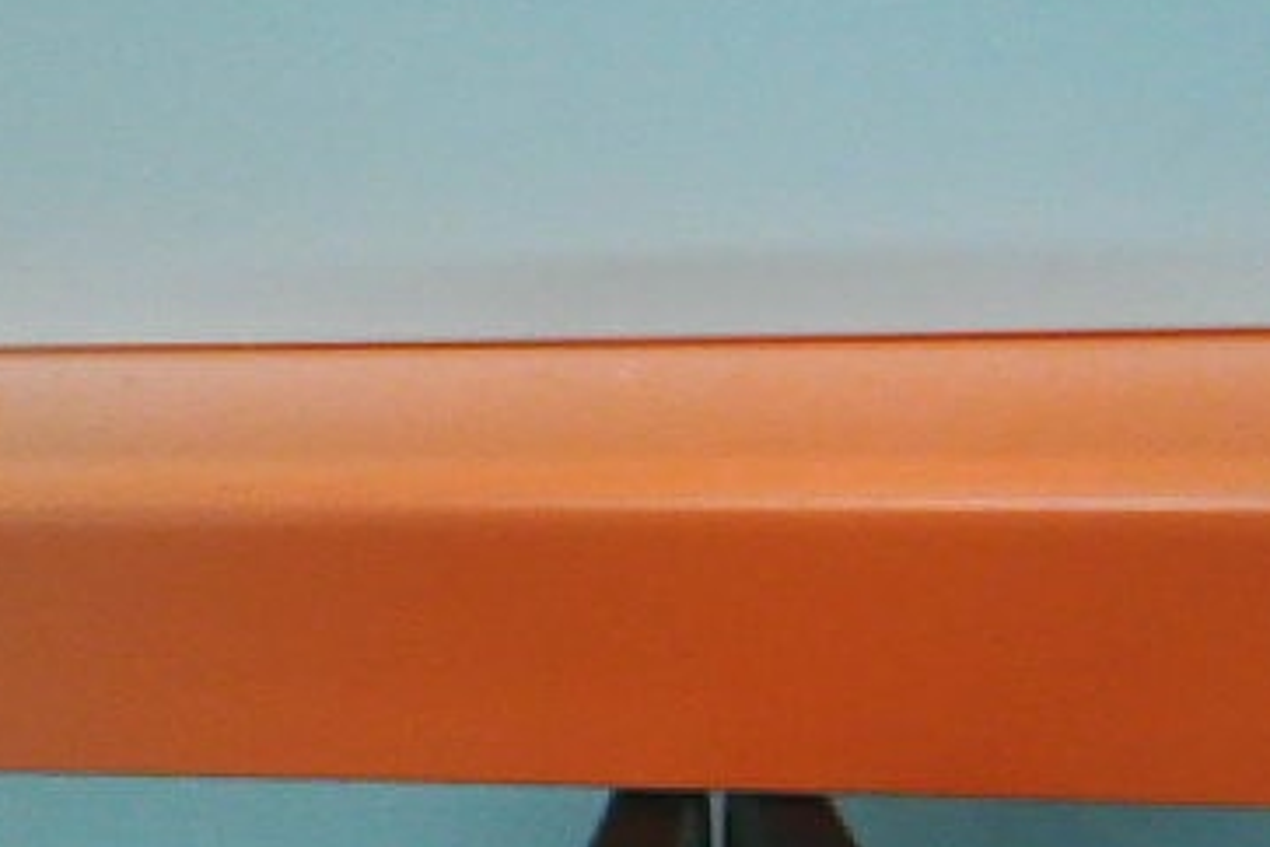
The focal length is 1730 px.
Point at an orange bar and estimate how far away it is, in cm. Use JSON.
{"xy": [704, 558], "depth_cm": 10.8}
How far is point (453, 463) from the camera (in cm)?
11.4
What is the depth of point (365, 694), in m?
0.115
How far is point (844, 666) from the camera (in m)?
0.109
